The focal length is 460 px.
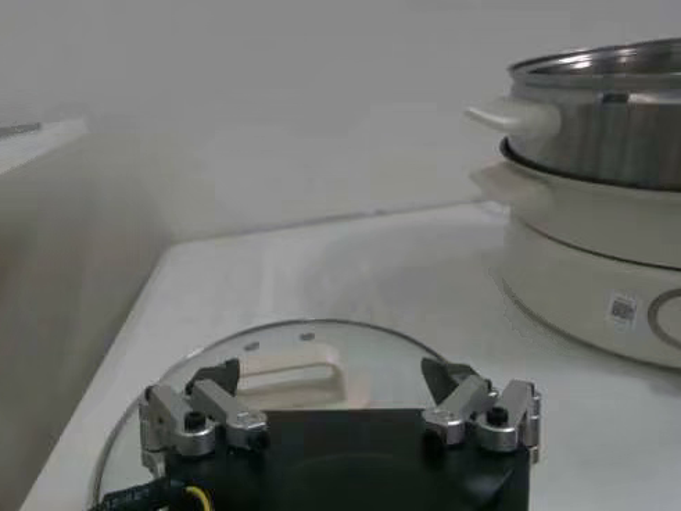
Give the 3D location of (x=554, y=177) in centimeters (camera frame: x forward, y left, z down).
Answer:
(36.1, -16.3, -6.0)

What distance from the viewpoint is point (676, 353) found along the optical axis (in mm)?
346

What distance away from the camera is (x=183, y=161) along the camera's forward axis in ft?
2.17

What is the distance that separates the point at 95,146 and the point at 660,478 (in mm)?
713

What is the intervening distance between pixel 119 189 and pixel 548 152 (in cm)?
57.8

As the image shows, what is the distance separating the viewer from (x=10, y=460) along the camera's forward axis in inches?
33.38

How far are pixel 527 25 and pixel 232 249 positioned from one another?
0.52 m

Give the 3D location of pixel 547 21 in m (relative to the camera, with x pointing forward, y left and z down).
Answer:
(0.656, -0.287, -0.326)

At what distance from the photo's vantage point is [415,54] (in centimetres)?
64.7

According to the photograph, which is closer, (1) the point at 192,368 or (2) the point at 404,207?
(1) the point at 192,368

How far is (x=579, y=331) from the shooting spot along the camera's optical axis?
39.0 cm

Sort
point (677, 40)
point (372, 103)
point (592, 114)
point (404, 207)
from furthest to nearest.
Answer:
point (404, 207)
point (372, 103)
point (677, 40)
point (592, 114)

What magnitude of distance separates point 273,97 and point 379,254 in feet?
0.88

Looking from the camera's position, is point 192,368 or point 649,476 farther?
point 192,368

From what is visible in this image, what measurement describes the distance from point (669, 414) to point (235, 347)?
34.7 cm

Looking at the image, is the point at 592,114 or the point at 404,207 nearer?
the point at 592,114

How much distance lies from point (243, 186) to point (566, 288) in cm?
47.0

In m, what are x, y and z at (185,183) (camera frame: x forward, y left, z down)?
(0.676, 0.236, -0.108)

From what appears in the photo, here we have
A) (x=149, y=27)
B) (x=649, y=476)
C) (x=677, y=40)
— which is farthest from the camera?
(x=149, y=27)

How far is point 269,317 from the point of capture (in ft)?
1.61

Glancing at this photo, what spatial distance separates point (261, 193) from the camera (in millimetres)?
700

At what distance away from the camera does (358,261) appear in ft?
1.94

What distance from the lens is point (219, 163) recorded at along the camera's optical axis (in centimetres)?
67.1
